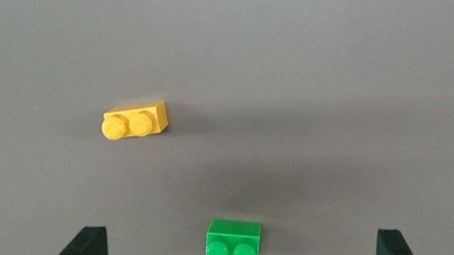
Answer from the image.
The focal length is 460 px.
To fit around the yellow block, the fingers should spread 35 mm.
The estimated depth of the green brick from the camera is 532 mm.
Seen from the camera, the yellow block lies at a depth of 511 mm.
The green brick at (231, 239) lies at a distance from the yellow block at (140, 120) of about 174 mm.
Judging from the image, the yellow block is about 72 mm long.
